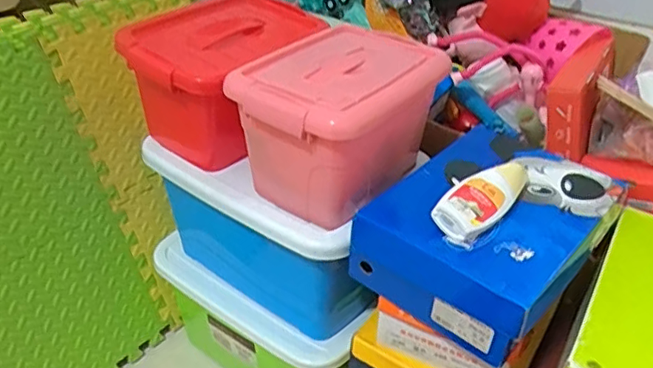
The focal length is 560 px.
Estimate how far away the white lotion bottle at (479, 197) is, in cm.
62.2
